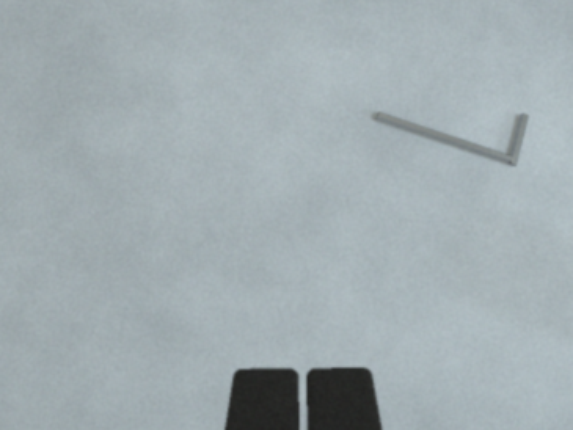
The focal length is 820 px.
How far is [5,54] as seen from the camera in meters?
0.256

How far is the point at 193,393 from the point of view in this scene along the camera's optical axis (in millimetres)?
244

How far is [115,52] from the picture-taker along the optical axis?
0.852 ft

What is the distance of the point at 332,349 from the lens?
0.250 metres

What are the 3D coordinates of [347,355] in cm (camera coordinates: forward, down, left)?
(25.0, 4.2, -1.9)

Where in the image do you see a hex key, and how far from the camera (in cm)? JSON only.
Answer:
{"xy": [460, 142], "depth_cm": 26.2}

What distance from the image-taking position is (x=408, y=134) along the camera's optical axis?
0.264 m

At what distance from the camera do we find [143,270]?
24.9cm

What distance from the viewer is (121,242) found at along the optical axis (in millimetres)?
250

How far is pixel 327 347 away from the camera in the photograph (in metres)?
0.250
